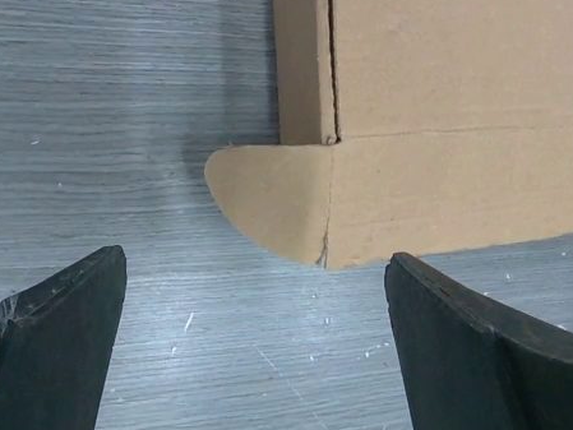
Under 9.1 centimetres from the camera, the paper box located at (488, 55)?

No

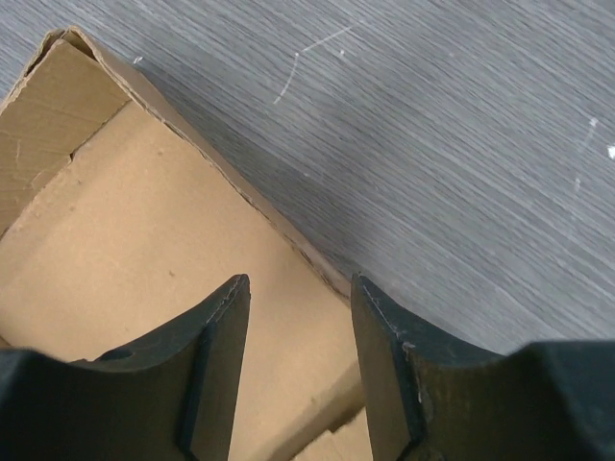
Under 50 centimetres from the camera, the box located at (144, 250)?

Yes

